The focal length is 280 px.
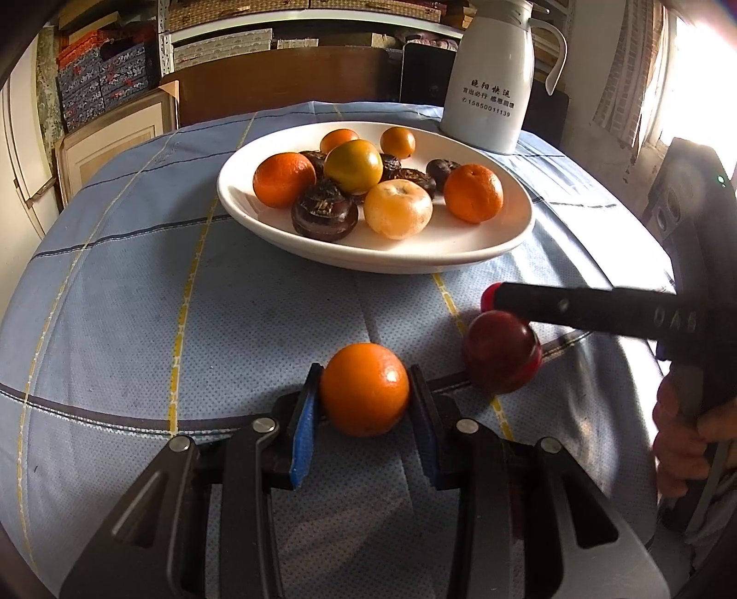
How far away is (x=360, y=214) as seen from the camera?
0.630ft

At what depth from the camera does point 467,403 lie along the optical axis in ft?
0.410

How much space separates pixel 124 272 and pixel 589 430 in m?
0.332

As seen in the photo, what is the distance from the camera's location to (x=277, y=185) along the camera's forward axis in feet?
0.546

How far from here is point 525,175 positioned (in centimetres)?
32.9

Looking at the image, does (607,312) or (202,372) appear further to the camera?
(202,372)

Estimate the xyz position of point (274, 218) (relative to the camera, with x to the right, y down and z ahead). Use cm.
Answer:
(-6.2, -5.9, 18.4)

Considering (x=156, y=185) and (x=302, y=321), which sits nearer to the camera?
(x=302, y=321)

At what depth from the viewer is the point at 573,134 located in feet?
3.295

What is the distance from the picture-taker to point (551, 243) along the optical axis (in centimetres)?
21.9

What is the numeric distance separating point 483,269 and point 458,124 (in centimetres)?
33.0

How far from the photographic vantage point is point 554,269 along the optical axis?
19.7 centimetres

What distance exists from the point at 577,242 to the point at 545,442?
26.2 centimetres

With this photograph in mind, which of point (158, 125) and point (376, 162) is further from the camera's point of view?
point (158, 125)

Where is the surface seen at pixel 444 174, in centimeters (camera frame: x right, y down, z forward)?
(7.0, -11.2, 22.3)

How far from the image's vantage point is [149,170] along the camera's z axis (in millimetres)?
273

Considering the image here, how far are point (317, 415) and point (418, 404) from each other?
0.039m
